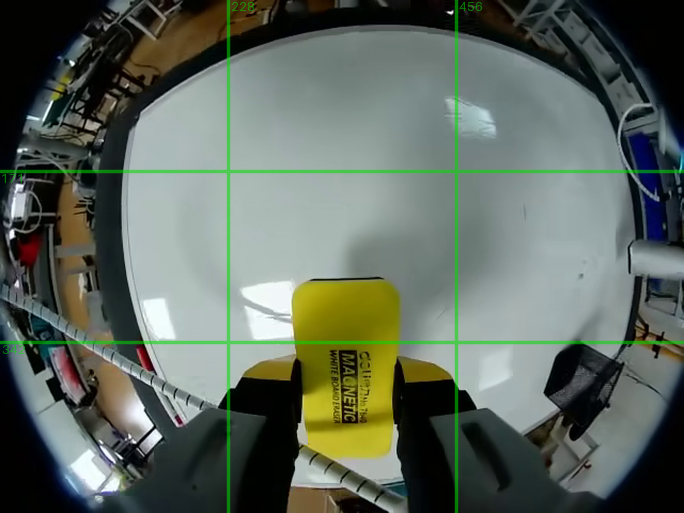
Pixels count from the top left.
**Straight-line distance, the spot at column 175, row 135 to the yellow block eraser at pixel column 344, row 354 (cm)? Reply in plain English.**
approx 27.3 centimeters

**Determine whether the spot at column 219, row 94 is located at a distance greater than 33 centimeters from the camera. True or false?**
false

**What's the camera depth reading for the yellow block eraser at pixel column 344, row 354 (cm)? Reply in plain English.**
Its depth is about 9.0 centimeters.

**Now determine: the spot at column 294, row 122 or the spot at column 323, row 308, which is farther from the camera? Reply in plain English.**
The spot at column 294, row 122 is the farther one.

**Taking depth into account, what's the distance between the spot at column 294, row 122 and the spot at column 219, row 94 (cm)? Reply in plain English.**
Straight line: 10.8 centimeters.

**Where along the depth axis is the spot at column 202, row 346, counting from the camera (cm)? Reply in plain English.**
It's about 18.4 centimeters away.

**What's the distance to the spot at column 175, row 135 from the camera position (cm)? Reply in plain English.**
Depth: 16.6 centimeters.

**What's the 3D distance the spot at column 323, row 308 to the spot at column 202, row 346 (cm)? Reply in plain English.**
Best guess: 17.9 centimeters.

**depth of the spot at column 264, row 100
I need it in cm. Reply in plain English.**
I'd estimate 16.2 centimeters.

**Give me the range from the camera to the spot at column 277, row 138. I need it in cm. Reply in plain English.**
The depth is 16.6 centimeters.

